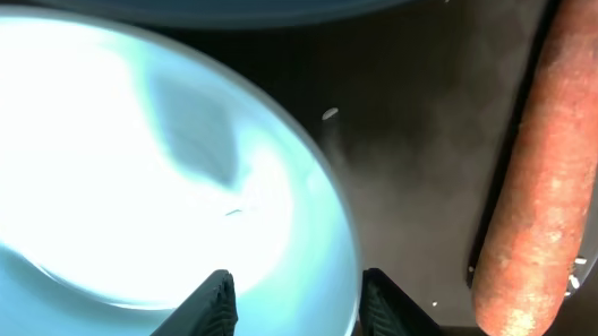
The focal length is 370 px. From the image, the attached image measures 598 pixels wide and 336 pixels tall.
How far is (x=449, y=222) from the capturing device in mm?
141

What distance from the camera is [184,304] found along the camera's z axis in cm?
7.3

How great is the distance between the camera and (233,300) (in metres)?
0.10

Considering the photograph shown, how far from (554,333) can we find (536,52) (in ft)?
0.44

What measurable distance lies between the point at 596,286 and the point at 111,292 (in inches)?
7.95

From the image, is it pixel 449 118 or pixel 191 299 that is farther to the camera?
pixel 449 118

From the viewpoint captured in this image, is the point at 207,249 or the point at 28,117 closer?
the point at 28,117

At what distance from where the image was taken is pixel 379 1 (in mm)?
107

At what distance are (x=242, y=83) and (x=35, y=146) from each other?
0.07 metres

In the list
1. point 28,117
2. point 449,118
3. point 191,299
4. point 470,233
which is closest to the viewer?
point 191,299

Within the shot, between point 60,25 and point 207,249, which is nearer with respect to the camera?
point 60,25

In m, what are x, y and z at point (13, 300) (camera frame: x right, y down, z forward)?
(-0.092, 0.042, 0.117)

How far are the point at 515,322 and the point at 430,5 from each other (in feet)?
0.37

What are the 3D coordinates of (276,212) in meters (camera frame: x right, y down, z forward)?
(-0.007, 0.015, 0.124)

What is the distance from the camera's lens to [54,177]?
4.48 inches

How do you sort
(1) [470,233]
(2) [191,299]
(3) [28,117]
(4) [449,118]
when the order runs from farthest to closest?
(1) [470,233] > (4) [449,118] > (3) [28,117] > (2) [191,299]

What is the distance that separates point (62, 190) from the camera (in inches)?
4.56

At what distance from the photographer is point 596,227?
0.15 metres

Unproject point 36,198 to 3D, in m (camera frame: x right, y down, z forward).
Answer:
(-0.083, 0.010, 0.116)

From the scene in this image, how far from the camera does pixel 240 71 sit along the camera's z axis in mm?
109

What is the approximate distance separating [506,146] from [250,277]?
0.10m

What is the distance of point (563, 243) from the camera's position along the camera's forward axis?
4.69 inches

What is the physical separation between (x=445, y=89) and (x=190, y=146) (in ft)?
0.28
